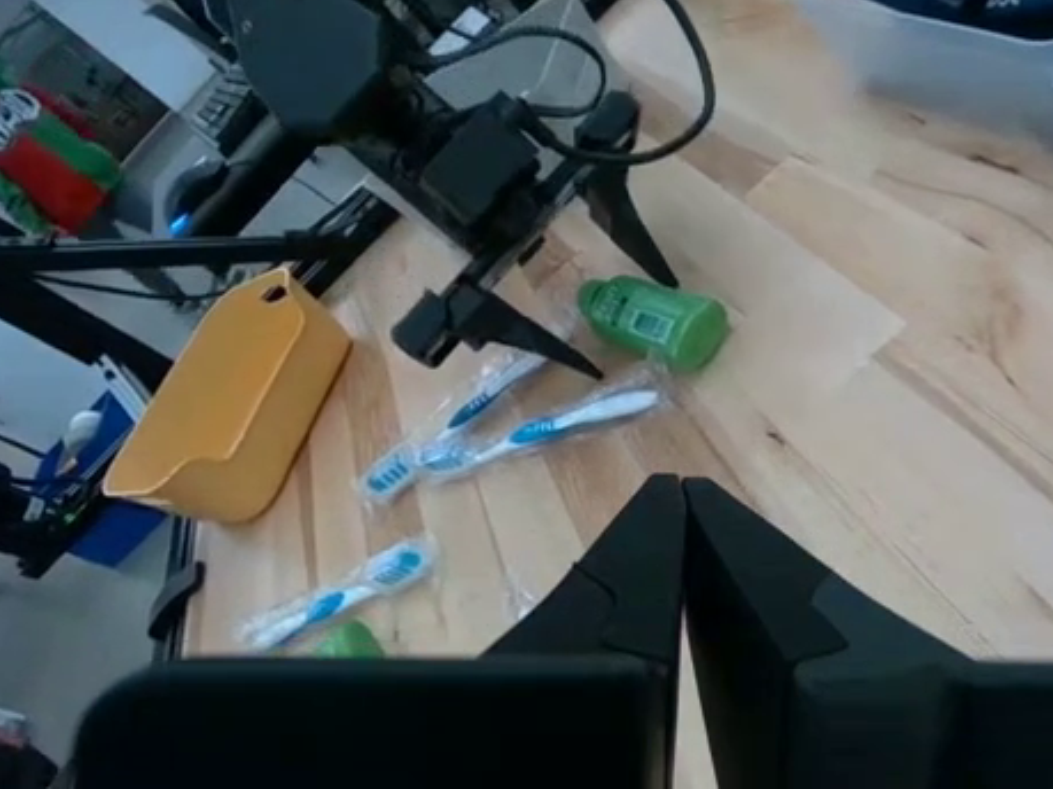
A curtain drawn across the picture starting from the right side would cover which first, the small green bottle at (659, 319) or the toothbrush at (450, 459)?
the small green bottle

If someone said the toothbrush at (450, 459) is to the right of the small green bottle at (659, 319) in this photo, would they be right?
no

